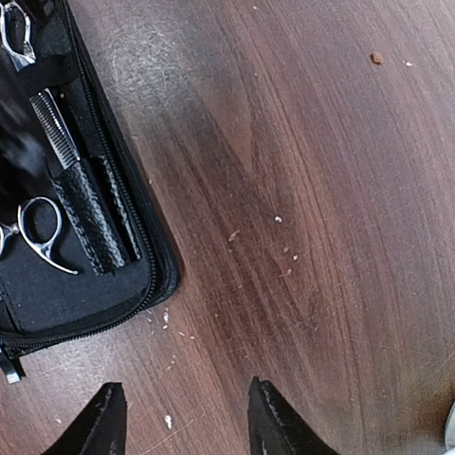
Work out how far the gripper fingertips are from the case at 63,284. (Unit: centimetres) approx 8.6 cm
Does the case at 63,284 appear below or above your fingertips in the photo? above
